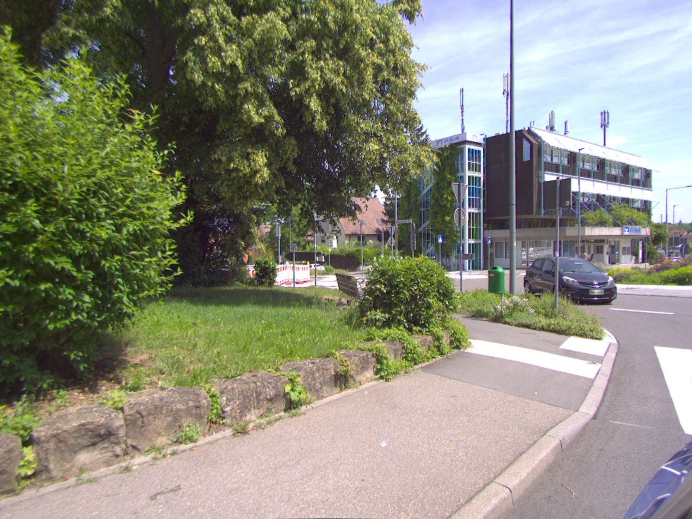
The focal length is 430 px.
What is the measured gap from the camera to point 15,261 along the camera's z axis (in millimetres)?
2820

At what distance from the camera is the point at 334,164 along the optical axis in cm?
870

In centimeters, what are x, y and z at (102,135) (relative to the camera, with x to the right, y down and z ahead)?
(-210, -103, 360)

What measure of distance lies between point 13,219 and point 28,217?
10cm

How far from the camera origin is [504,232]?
4389 cm

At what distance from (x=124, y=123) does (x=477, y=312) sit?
8.84m

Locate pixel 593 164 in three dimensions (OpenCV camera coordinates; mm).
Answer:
(28164, -10423, 49894)

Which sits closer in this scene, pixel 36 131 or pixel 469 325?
pixel 36 131

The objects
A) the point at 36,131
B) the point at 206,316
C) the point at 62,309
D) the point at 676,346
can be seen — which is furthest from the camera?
the point at 676,346

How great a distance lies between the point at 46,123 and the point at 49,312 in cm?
140

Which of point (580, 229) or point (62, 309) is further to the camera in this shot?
point (580, 229)

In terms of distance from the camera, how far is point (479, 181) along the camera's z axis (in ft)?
148

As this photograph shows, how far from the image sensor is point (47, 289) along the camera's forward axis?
2965 mm

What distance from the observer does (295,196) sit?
8397mm

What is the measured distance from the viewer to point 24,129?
3.08m

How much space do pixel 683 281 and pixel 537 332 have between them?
1546 centimetres

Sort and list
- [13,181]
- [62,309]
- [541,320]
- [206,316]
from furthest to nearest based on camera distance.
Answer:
[541,320] → [206,316] → [62,309] → [13,181]

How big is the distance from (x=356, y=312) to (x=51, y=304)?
404cm

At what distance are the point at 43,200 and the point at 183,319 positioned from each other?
2970mm

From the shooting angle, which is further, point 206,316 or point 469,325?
point 469,325

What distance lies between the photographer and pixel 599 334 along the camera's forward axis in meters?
8.15

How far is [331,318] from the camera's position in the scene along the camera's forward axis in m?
6.96

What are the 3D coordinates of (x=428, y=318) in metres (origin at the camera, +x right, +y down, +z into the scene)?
(1.18, 0.81, 6.24)
